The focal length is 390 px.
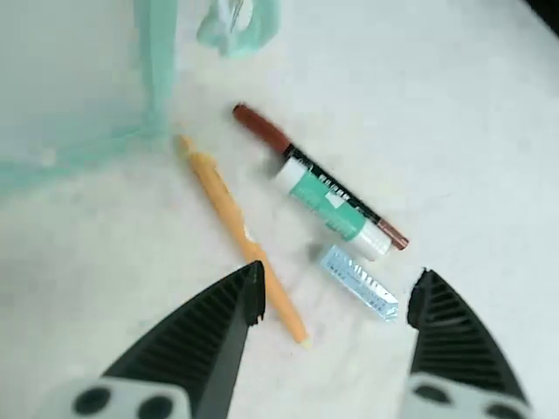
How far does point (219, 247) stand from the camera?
0.23 m

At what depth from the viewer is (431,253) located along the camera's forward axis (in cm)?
27.2

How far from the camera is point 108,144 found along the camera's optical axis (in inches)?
8.80

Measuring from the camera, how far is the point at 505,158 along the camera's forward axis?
0.31 m

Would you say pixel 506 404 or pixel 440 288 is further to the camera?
pixel 440 288

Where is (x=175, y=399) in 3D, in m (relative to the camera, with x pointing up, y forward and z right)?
(-0.034, 0.072, -0.020)

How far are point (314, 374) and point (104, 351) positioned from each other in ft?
0.38

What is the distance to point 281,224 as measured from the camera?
24.4 centimetres

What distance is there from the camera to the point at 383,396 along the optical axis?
243 mm

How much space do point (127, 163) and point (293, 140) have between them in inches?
4.01

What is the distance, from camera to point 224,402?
3.78 inches

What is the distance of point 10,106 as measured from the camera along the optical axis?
0.698 feet

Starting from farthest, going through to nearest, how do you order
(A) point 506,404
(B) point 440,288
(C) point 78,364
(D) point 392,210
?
(D) point 392,210, (C) point 78,364, (B) point 440,288, (A) point 506,404

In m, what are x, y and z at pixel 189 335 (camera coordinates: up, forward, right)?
(-0.030, 0.095, -0.024)

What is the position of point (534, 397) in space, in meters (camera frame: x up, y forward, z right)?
(-0.133, 0.277, 0.174)

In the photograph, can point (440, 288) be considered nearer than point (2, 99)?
Yes

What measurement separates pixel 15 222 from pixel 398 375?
0.772ft

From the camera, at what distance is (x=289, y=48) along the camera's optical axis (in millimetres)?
273

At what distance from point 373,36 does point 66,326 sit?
0.902ft

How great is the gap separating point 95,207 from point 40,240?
0.100 feet

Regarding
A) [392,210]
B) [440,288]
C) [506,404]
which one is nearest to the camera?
[506,404]

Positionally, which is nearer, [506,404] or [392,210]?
[506,404]
